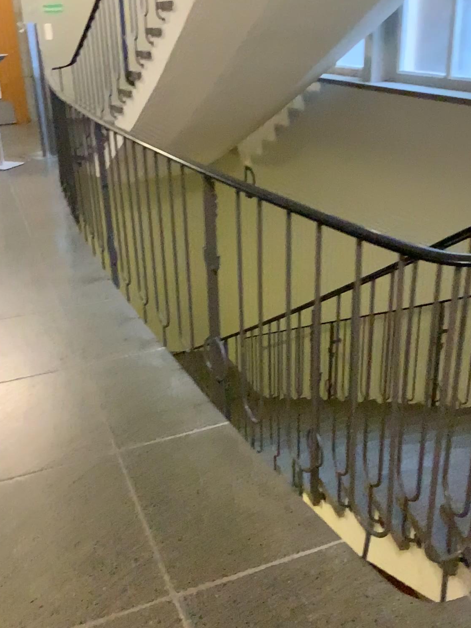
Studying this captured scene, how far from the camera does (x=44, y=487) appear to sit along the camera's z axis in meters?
2.17

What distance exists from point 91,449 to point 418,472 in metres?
1.12

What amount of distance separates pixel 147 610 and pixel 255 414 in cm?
199

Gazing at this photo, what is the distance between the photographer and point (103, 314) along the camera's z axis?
3399 millimetres

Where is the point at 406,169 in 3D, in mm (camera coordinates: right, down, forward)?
(1275, -1078, 4958)

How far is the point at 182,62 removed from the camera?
15.1 ft

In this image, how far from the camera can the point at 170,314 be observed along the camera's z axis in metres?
2.82

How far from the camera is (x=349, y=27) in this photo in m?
4.50

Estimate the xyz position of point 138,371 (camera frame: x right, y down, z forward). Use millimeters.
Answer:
(-411, 241, 2838)

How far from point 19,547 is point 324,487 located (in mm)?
1527

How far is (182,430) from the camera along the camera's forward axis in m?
2.43

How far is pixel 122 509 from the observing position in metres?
2.06

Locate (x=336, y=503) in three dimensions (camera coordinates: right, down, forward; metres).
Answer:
(0.42, 0.79, 2.83)

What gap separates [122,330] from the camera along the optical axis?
322cm

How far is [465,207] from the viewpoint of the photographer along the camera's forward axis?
4489mm

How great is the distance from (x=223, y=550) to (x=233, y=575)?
10 centimetres

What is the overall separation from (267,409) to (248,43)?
7.99 feet
